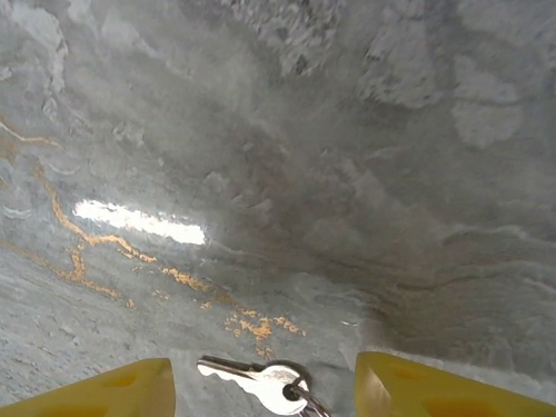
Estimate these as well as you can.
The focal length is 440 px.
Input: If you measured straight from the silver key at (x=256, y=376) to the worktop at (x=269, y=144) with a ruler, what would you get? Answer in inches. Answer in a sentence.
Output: The vector from the silver key at (x=256, y=376) to the worktop at (x=269, y=144) has a length of 2.5 inches.
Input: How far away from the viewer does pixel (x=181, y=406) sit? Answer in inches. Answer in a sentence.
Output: The z-distance from the camera to pixel (x=181, y=406) is 4.9 inches.
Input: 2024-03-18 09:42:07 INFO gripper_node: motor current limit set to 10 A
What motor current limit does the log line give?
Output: The log line gives a motor current limit of 10 A.
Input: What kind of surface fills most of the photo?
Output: A grey, stone-like surface
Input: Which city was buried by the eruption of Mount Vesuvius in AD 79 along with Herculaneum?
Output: Pompeii was buried along with Herculaneum in AD 79.
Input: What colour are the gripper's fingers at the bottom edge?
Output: Yellow
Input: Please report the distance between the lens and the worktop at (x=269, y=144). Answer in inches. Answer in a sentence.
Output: The distance from the camera to the worktop at (x=269, y=144) is 3.6 inches.
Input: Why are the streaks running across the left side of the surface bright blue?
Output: The streaks on the left side aren't blue; they are an orange-gold colour.
